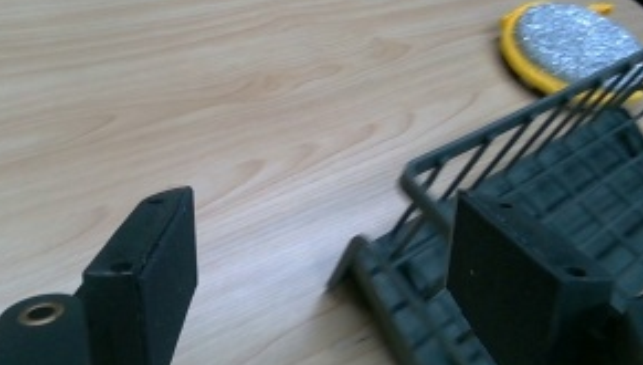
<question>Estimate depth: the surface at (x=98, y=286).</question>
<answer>The camera is 64 mm from the surface at (x=98, y=286).</answer>
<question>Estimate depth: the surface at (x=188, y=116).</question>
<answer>The camera is 291 mm from the surface at (x=188, y=116).</answer>
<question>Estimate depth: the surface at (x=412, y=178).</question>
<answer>The camera is 169 mm from the surface at (x=412, y=178).</answer>
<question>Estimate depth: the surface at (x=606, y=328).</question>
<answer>The camera is 70 mm from the surface at (x=606, y=328).</answer>
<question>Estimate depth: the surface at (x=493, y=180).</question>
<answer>The camera is 300 mm from the surface at (x=493, y=180).</answer>
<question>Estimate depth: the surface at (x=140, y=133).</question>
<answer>The camera is 274 mm from the surface at (x=140, y=133).</answer>
